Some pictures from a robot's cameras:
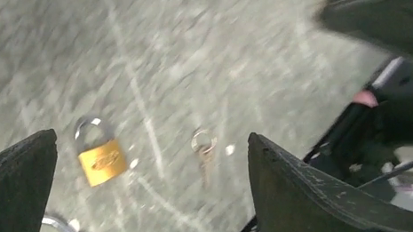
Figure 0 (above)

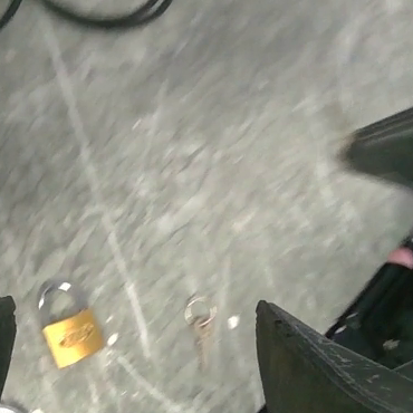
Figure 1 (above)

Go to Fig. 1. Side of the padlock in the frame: left.
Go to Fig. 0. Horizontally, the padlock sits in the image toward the left.
